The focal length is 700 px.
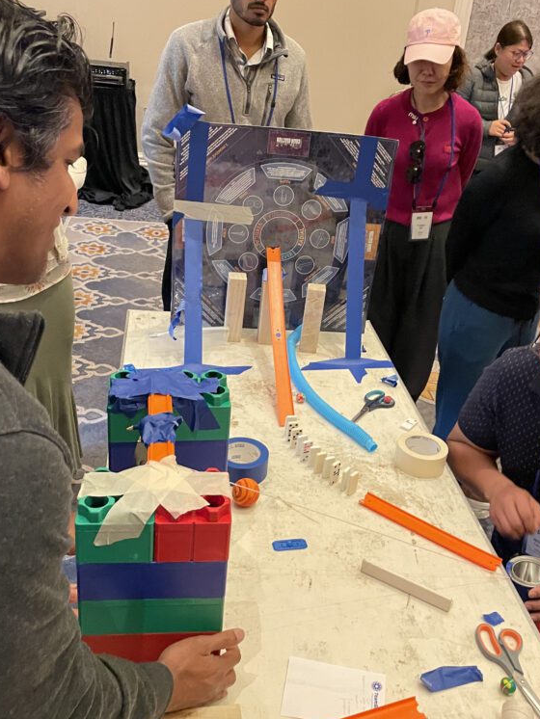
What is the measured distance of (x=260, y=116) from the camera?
8.30ft

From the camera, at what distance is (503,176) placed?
2.08m

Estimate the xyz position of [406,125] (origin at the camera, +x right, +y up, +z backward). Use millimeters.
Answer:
(481, 823, -2439)

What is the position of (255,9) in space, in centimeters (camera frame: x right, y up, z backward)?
(-5, 120, -239)

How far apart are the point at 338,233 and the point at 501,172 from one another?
595mm

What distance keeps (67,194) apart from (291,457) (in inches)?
31.7

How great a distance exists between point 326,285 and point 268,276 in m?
0.19

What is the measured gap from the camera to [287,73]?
8.27 feet

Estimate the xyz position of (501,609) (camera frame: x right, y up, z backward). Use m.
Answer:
(0.38, -0.41, -1.13)

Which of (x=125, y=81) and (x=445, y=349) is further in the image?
(x=125, y=81)

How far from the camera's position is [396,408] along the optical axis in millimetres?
1688

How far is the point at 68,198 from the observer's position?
84cm

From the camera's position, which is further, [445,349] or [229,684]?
[445,349]

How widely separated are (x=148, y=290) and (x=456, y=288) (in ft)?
6.70

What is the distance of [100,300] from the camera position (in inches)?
148

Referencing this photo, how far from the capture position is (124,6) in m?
5.05

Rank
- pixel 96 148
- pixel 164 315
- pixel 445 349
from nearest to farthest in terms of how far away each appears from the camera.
pixel 164 315, pixel 445 349, pixel 96 148

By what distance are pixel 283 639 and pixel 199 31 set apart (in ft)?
6.92

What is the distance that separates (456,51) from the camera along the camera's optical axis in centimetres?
240

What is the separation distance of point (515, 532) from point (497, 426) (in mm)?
251

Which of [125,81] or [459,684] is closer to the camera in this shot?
[459,684]

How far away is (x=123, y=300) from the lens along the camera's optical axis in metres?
3.78

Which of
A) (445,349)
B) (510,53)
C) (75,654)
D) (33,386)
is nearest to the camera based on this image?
(75,654)
